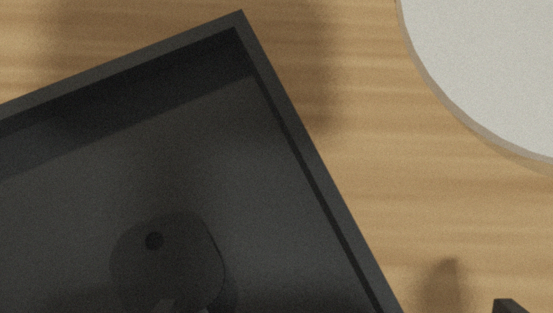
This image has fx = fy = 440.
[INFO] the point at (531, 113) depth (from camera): 0.110m.
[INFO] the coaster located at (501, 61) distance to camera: 0.113m.
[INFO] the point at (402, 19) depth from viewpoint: 0.117m.
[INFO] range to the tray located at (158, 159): 0.104m.
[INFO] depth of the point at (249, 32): 0.106m.
